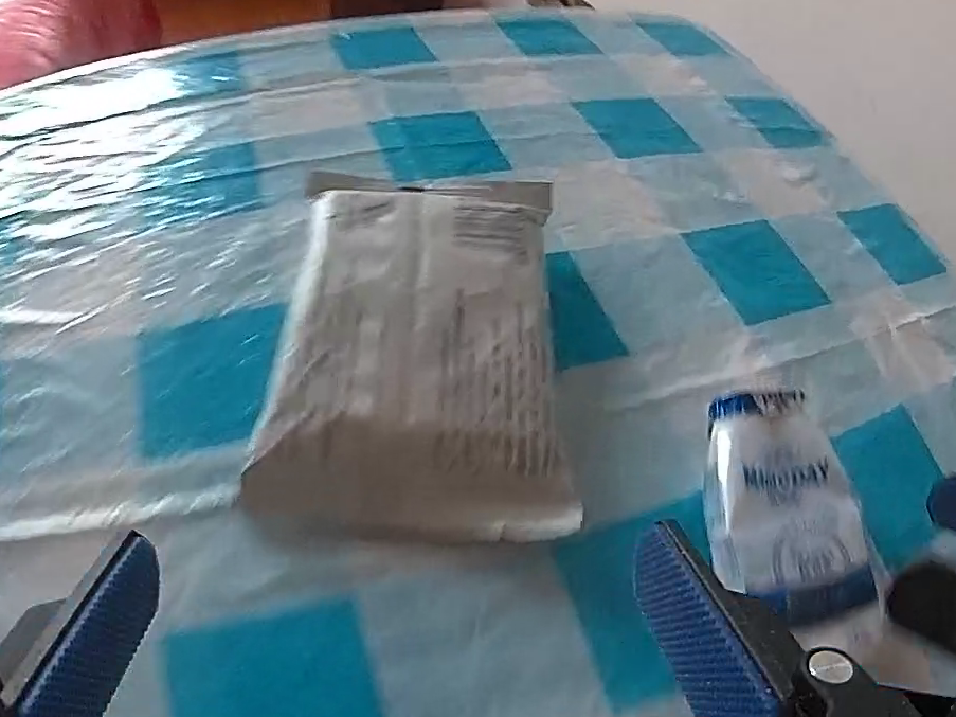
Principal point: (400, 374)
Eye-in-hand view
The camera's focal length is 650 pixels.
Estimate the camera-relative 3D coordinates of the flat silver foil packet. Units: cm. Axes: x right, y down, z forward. (0.8, 0.2, 19.1)
